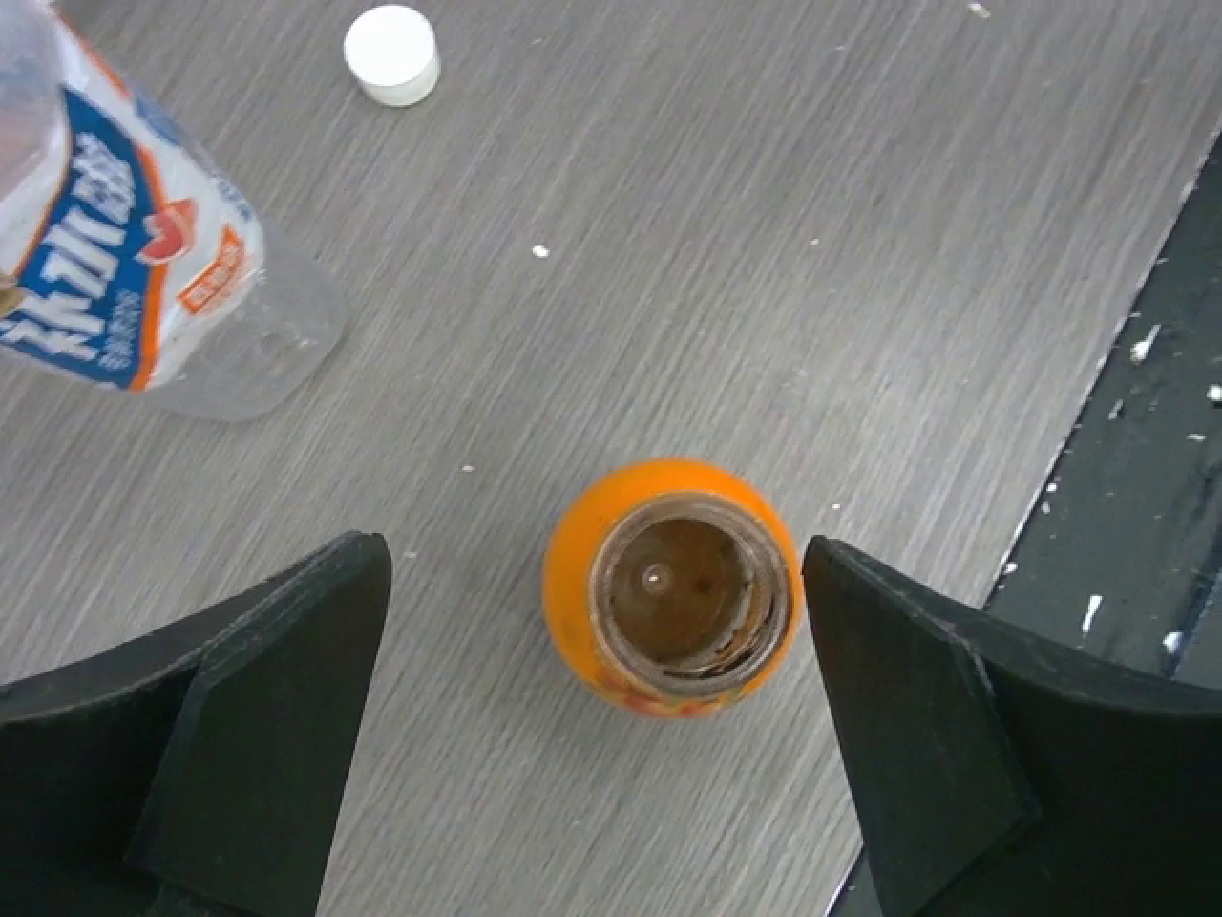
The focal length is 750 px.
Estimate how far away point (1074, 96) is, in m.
0.270
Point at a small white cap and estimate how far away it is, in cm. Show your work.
Location: (388, 42)
Opposite edges: (347, 62), (436, 50)
Apparent span = sqrt((436 - 347)**2 + (62 - 50)**2) = 90 px
Actual span ~ 3.1 cm
Distance = focal length * actual span / apparent span = 750 * 3.1 / 90 = 25.8 cm
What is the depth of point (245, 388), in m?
0.231
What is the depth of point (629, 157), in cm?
26.9
